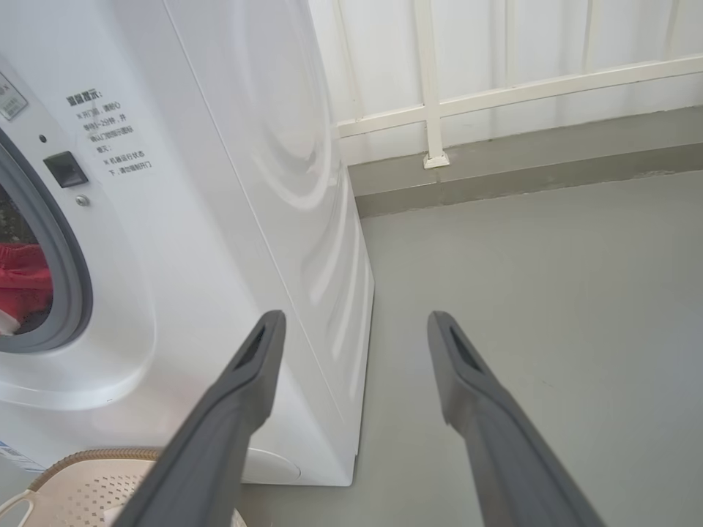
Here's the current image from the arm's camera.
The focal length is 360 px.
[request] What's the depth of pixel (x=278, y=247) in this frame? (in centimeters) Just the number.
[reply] 31
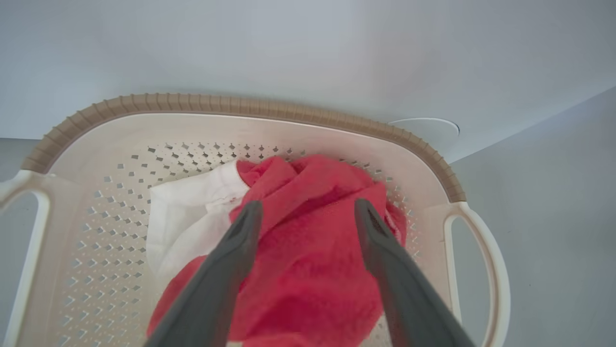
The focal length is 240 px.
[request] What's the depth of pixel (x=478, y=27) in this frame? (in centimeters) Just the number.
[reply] 12
